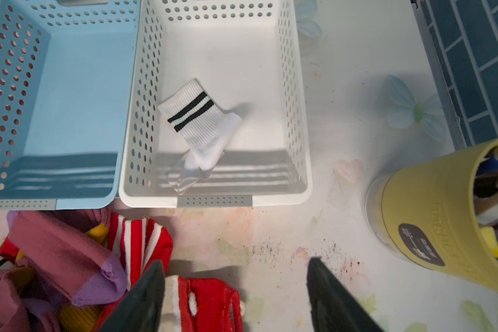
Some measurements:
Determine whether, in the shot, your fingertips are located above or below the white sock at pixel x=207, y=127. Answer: below
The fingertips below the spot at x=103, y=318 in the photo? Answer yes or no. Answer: no
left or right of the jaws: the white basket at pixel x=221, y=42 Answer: left
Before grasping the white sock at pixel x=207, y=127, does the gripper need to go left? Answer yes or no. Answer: yes
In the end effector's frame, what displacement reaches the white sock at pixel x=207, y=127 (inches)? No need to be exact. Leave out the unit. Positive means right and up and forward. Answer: -1, -2, 9
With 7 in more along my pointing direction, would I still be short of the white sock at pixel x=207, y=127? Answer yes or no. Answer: yes
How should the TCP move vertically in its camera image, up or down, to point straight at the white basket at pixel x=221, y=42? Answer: up
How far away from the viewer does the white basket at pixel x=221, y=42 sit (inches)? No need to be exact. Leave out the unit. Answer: 15
